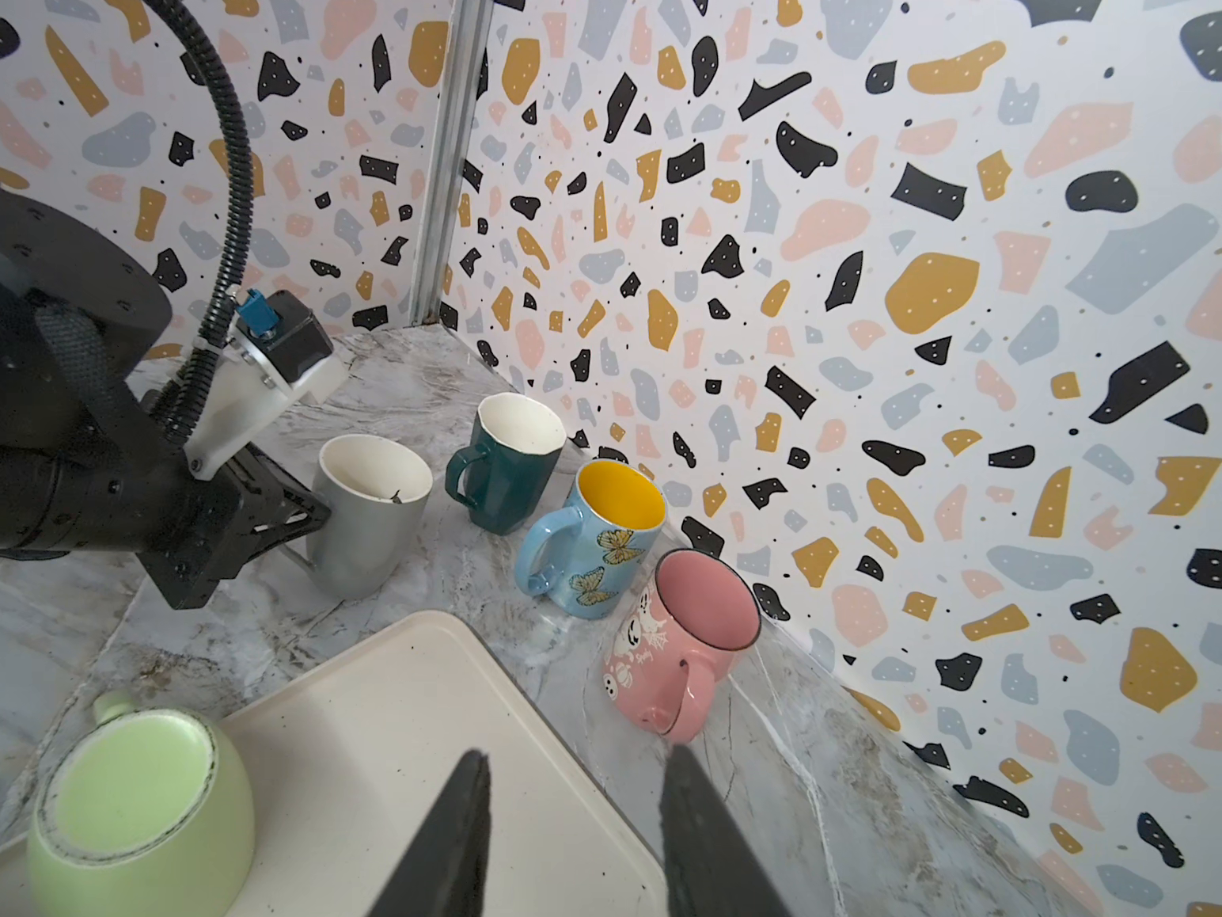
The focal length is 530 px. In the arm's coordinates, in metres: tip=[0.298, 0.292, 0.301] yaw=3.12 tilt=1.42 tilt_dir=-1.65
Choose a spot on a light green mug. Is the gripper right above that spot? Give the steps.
Light green mug: at (141, 822)
Spot straight below the gripper: below the image
Gap right in the image ≈ -0.118 m
Gap up in the image ≈ 0.048 m
Image right, in the arm's axes = (cos(yaw), sin(yaw)) = (cos(3.12), sin(3.12)) = (-1.000, 0.022)
Image up, in the arm's axes = (-sin(yaw), cos(yaw)) = (-0.022, -1.000)
Move = gap right * image right + gap up * image up = -0.118 * (-1.000, 0.022) + 0.048 * (-0.022, -1.000) = (0.117, -0.051) m
New position = tip + move = (0.298, 0.292) + (0.117, -0.051) = (0.415, 0.241) m
Distance to move = sqrt(0.117^2 + (-0.051)^2) = 0.128 m
Lined up (within 0.02 m)? 0.128 >= 0.02, so no
